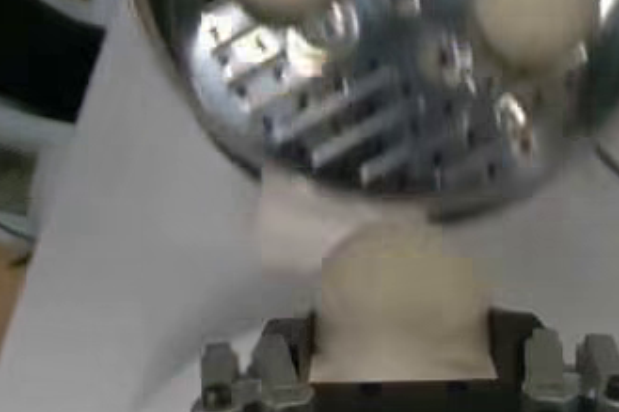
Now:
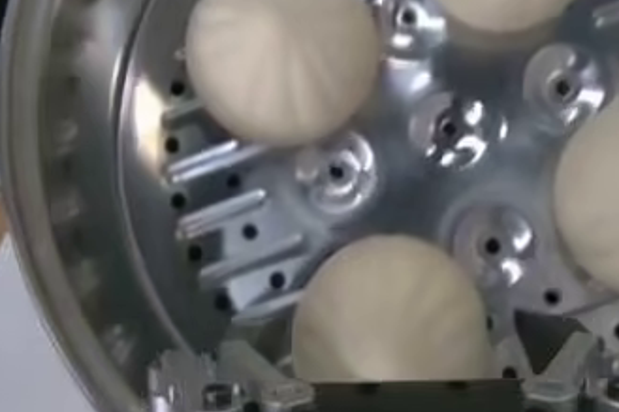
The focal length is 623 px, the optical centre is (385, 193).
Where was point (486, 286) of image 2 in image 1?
[443, 84]
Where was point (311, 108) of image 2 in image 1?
out of view
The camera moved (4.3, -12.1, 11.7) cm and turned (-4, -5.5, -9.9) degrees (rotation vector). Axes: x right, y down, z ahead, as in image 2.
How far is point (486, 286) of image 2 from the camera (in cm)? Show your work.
In image 1: (443, 84)
Lens distortion: small
Corrected for the turn = (443, 84) rotated by (4, 5.5, 9.9) degrees = (527, 54)
Shift in y = 54 - 286 = -232 px
Pixels from centre = 54 - 193 = -139 px
Depth = (focal length * move down - pixels from centre * move ahead) / shift = (623 * (-12.1) - (-139) * 11.7) / (-232) = (-7538.3 - (-1626.3)) / (-232) = -5912 / (-232) = 25.5 cm
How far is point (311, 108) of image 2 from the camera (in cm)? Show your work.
In image 1: out of view, so can't triangulate
Depth ~ 23.1 cm
